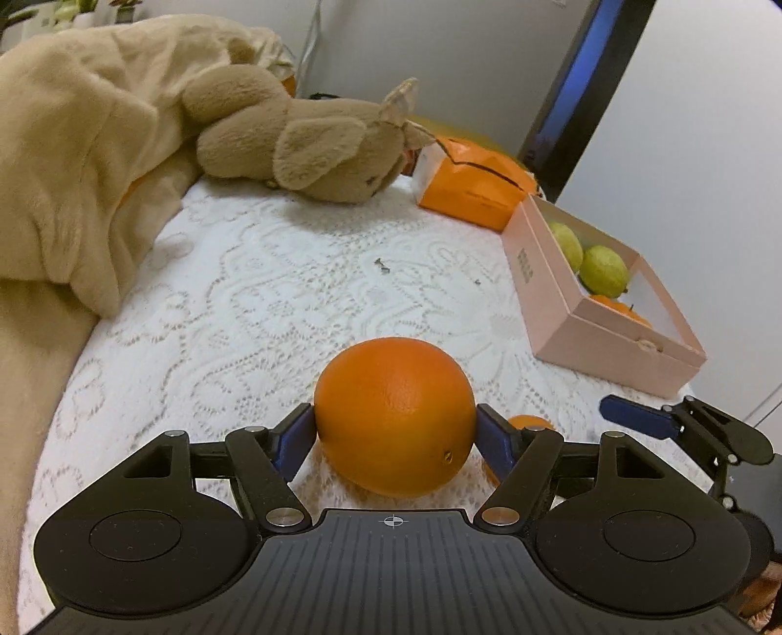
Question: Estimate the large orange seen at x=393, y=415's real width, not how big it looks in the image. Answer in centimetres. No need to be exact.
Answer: Approx. 6 centimetres.

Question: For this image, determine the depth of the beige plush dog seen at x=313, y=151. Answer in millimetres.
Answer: Approx. 268 millimetres.

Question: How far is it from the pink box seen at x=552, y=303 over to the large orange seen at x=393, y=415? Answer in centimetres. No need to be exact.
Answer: Approx. 20 centimetres.

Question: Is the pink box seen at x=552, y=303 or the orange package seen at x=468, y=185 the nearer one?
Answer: The pink box.

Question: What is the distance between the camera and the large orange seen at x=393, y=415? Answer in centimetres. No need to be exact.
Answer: Approx. 12 centimetres.

